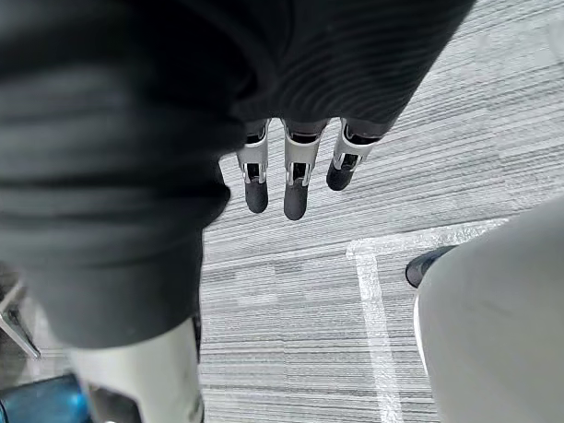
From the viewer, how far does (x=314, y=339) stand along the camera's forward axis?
57.5 centimetres

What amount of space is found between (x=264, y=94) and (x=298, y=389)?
0.647m

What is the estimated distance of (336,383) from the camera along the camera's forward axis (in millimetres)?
544

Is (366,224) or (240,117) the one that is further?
(366,224)

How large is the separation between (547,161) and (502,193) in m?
0.085

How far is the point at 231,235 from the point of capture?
2.290 ft

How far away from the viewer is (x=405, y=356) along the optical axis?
506 mm

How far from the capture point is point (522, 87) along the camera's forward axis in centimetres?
50.6

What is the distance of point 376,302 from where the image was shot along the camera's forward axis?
53.9 cm

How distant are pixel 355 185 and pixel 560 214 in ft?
1.531

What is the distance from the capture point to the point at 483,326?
5.13 inches

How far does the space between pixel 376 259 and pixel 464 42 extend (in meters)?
0.453

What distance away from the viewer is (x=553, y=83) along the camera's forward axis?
0.489 metres

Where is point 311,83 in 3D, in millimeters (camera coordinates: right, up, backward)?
(7, 33, -73)

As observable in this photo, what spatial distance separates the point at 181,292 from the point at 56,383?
1041 millimetres

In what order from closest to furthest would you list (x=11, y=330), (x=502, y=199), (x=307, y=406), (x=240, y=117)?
(x=240, y=117) → (x=502, y=199) → (x=307, y=406) → (x=11, y=330)

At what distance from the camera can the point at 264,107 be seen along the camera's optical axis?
0.248ft

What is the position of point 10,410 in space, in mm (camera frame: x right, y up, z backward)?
(-648, -475, -606)

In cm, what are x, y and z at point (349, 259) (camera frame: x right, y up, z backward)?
(14.0, -10.0, -57.2)

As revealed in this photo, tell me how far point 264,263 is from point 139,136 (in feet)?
2.041

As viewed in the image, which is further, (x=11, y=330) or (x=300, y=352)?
(x=11, y=330)

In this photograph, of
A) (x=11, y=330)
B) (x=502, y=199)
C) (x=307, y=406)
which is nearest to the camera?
(x=502, y=199)
